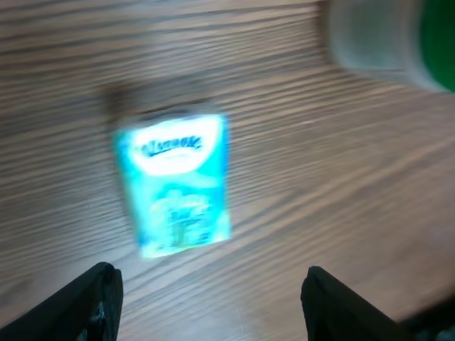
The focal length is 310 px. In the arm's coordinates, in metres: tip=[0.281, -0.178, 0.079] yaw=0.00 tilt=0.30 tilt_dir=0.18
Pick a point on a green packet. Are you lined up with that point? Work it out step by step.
Green packet: at (172, 147)
Where the gripper would land: (170, 192)
Gap right in the image ≈ 0.002 m
Gap up in the image ≈ 0.023 m
Image right, in the arm's axes = (cos(yaw), sin(yaw)) = (cos(0.00), sin(0.00)) = (1.000, 0.000)
Image up, in the arm's axes = (-sin(yaw), cos(yaw)) = (0.000, 1.000)
Move = gap right × image right + gap up × image up = 0.002 × (1.000, 0.000) + 0.023 × (0.000, 1.000) = (0.002, 0.023) m
New position = tip + move = (0.281, -0.178) + (0.002, 0.023) = (0.283, -0.155) m
Length of the move = √(0.002² + 0.023²) = 0.023 m
Lined up (within 0.02 m)? 0.023 ≥ 0.02, so no
